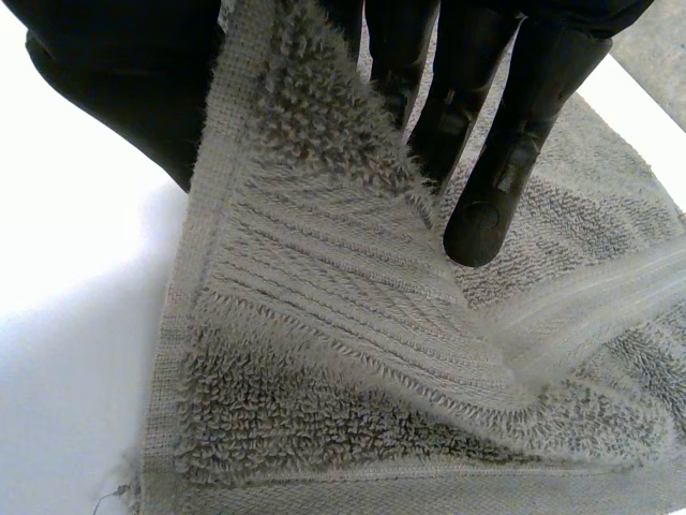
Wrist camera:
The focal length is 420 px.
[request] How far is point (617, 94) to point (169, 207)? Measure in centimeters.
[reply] 53.8
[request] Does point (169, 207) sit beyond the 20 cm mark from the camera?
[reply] no
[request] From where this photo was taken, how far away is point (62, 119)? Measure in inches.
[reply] 5.0
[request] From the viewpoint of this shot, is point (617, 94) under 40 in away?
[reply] yes
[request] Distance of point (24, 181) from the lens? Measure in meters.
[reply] 0.114
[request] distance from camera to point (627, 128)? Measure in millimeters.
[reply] 432
